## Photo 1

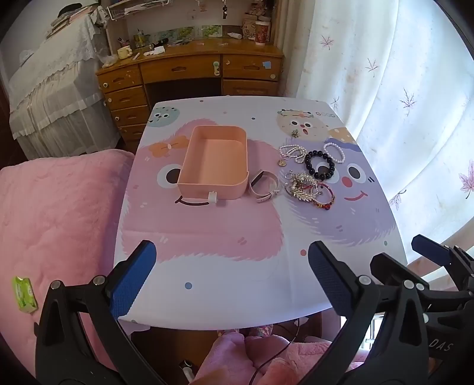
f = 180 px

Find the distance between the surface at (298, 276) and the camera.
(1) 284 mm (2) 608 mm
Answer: (1) 284 mm
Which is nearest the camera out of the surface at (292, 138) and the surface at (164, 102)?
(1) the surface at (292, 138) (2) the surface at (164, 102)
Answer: (1) the surface at (292, 138)
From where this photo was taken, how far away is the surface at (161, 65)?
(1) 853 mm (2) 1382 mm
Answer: (1) 853 mm
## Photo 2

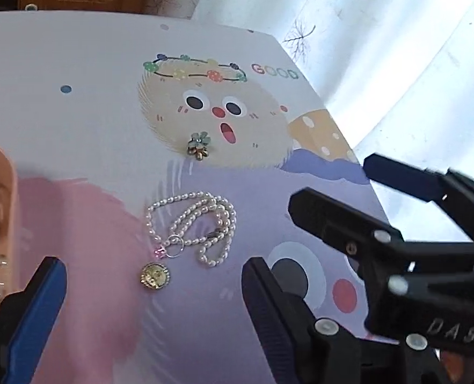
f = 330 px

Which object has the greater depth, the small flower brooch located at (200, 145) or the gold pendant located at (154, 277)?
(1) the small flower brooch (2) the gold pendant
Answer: (1) the small flower brooch
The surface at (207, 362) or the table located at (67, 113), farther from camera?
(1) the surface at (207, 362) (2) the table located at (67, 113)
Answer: (2) the table located at (67, 113)
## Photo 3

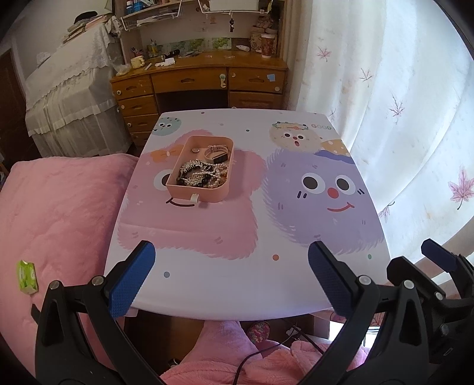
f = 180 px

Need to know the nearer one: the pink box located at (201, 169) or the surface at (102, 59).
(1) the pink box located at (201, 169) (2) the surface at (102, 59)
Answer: (1) the pink box located at (201, 169)
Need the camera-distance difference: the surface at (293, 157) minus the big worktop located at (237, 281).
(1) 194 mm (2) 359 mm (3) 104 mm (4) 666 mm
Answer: (1) 194 mm
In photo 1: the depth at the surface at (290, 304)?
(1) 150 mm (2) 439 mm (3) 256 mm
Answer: (3) 256 mm
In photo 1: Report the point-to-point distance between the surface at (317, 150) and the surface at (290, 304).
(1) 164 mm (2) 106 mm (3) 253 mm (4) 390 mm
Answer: (4) 390 mm
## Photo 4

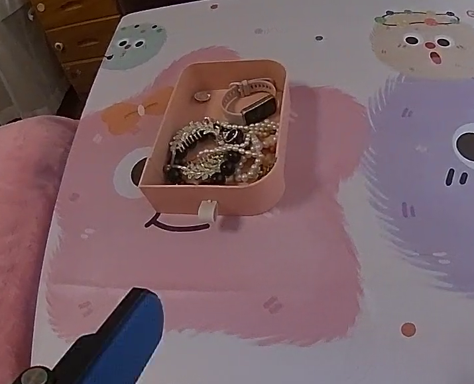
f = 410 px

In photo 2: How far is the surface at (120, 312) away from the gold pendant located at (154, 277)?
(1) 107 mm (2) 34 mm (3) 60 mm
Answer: (2) 34 mm
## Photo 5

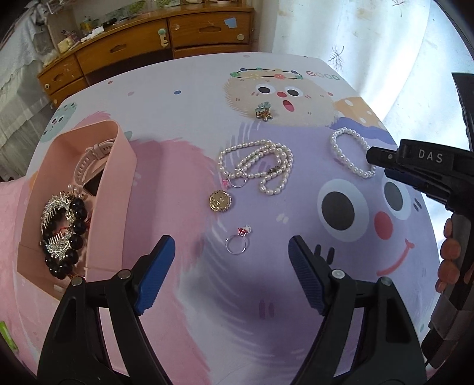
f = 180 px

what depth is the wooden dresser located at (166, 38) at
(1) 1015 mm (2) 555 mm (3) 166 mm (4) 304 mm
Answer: (2) 555 mm
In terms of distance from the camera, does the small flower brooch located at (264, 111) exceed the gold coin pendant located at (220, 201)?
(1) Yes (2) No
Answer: (1) Yes
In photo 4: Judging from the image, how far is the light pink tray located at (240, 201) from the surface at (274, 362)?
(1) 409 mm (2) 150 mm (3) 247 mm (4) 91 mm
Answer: (2) 150 mm
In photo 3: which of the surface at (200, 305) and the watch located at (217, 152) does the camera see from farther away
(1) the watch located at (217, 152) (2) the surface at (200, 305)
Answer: (1) the watch located at (217, 152)
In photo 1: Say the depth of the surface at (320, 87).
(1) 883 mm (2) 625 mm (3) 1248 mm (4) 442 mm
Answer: (2) 625 mm
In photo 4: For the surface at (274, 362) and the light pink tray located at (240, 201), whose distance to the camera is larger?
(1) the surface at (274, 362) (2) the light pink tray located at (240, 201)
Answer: (2) the light pink tray located at (240, 201)
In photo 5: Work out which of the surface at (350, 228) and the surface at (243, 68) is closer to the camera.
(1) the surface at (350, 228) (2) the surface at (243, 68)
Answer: (1) the surface at (350, 228)
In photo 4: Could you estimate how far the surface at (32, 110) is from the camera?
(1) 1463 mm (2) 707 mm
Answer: (1) 1463 mm
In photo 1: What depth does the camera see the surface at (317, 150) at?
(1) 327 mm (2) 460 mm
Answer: (2) 460 mm
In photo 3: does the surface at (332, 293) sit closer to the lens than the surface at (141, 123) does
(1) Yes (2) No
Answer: (1) Yes
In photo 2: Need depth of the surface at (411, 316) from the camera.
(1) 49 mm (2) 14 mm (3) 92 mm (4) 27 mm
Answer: (3) 92 mm
